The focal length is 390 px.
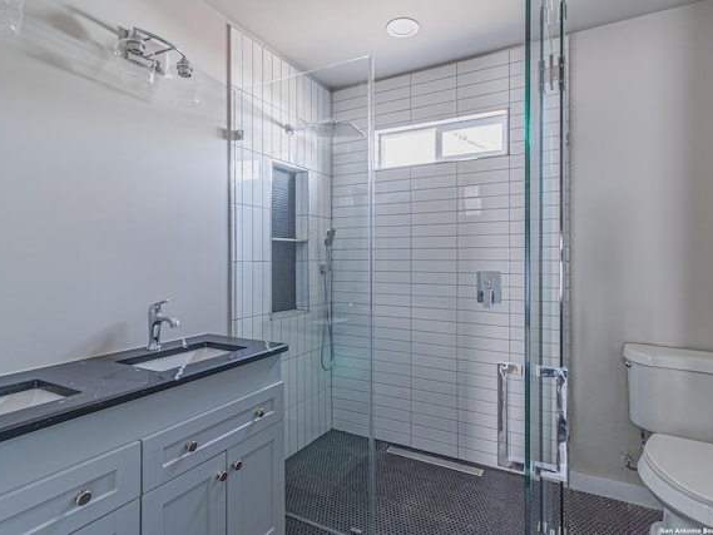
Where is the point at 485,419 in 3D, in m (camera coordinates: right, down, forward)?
(0.82, 0.96, 2.41)

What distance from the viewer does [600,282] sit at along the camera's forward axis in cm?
209

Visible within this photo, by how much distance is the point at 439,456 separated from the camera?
101 inches

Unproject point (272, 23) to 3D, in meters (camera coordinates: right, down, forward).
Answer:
(-0.45, -1.31, 2.09)

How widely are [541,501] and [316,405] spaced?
1478 mm

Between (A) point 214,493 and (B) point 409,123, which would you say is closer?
(A) point 214,493

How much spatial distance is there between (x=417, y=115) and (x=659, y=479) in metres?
2.34

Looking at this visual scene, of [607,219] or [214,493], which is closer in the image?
[214,493]

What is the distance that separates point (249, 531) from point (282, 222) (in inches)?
58.9

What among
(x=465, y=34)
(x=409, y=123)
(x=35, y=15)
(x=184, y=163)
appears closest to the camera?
(x=35, y=15)

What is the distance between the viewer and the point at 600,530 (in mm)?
1840

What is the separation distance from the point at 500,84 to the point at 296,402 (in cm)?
226

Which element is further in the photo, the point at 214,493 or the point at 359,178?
the point at 359,178

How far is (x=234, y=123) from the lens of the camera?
2.09 m

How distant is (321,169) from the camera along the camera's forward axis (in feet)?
7.30

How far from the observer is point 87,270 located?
1.48m

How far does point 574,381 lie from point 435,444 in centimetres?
99

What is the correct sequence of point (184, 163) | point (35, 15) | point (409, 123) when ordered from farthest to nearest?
point (409, 123) → point (184, 163) → point (35, 15)

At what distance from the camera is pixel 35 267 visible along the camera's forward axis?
4.40 ft

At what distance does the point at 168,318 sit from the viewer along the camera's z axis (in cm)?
155

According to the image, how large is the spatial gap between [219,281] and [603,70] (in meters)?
2.36

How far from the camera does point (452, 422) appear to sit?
2.53 meters

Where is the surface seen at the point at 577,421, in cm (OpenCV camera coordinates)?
(126, 88, 217)
